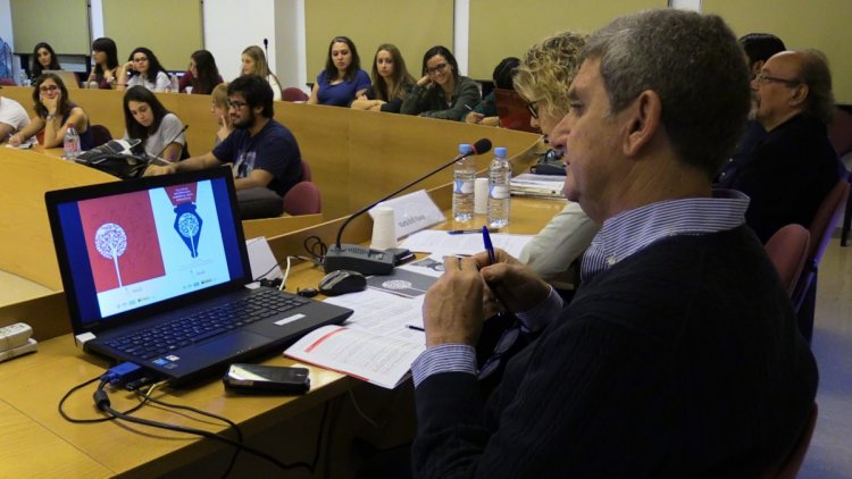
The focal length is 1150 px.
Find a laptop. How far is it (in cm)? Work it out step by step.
Position in the image: (169, 276)
Endpoints: (47, 206), (294, 339)
Apparent span = √((294 − 47)² + (339 − 206)²) = 281 px
Real span ≈ 40.9 cm
Depth = focal length × real span / apparent span = 1150 × 40.9 / 281 = 167.4 cm
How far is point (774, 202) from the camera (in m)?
2.716
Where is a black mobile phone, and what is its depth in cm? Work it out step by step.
Position in the image: (266, 379)
Endpoints: (222, 378), (309, 380)
Apparent span = √((309 − 222)² + (380 − 378)²) = 87 px
Real span ≈ 11.6 cm
Depth = focal length × real span / apparent span = 1150 × 11.6 / 87 = 153.3 cm
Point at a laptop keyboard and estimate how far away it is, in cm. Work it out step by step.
Position in the image: (207, 322)
Endpoints: (109, 345), (309, 300)
Apparent span = √((309 − 109)² + (345 − 300)²) = 205 px
Real span ≈ 29.6 cm
Depth = focal length × real span / apparent span = 1150 × 29.6 / 205 = 166.0 cm
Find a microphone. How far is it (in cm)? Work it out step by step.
Position in the image: (377, 257)
Endpoints: (326, 271), (487, 139)
Apparent span = √((487 − 326)² + (271 − 139)²) = 208 px
Real span ≈ 37.0 cm
Depth = focal length × real span / apparent span = 1150 × 37.0 / 208 = 204.6 cm
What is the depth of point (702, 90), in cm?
124.7
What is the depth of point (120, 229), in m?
1.648
